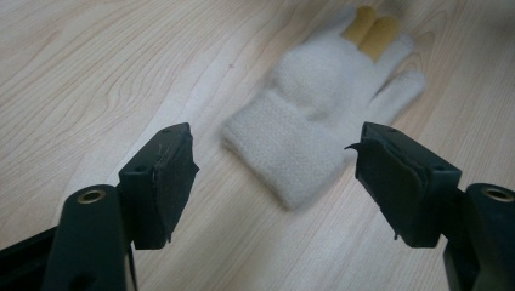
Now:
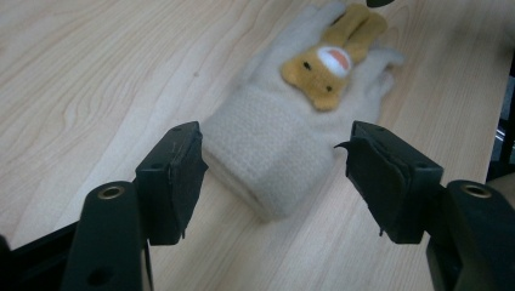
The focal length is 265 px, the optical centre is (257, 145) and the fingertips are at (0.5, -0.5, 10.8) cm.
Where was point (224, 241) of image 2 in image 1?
[249, 226]
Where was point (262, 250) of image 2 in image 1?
[286, 238]
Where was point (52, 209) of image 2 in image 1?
[94, 180]
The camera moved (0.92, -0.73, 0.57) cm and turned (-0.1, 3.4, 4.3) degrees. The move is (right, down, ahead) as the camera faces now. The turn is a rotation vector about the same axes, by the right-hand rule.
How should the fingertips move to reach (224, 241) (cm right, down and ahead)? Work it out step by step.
In image 1: (249, 226)
Lens distortion: small
With the camera's turn undone = (249, 226) rotated by (0.1, -3.4, -4.3) degrees = (239, 227)
Parallax in x = 239 − 224 = 15 px
Pixels from centre = 239 − 257 = -18 px
Depth = (focal length × move right − pixels from centre × move ahead) / parallax = (265 × 0.92 − (-18) × 0.57) / 15 = (243.8 − (-10.26)) / 15 = 254.06 / 15 = 16.9 cm
Right of the camera = (x − centre x) × depth / focal length = (224 − 257) × 16.9 / 265 = -2.1 cm
Down from the camera = (y − centre y) × depth / focal length = (241 − 145) × 16.9 / 265 = 6.1 cm
Offset = (right, down, depth) − fingertips = (-2.1, 6.1, 16.9) − (0.5, -0.5, 10.8) = (-2.6, 6.6, 6.1) cm
Between the fingers? no
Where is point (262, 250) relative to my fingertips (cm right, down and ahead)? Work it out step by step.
In image 1: (286, 238)
Lens distortion: small
With the camera's turn undone = (286, 238) rotated by (0.1, -3.4, -4.3) degrees = (277, 235)
Parallax in x = 277 − 262 = 15 px
Pixels from centre = 277 − 257 = 20 px
Depth = (focal length × move right − pixels from centre × move ahead) / parallax = (265 × 0.92 − 20 × 0.57) / 15 = (243.8 − 11.4) / 15 = 232.4 / 15 = 15.5 cm
Right of the camera = (x − centre x) × depth / focal length = (262 − 257) × 15.5 / 265 = 0.3 cm
Down from the camera = (y − centre y) × depth / focal length = (250 − 145) × 15.5 / 265 = 6.1 cm
Offset = (right, down, depth) − fingertips = (0.3, 6.1, 15.5) − (0.5, -0.5, 10.8) = (-0.2, 6.6, 4.7) cm
Between the fingers? no
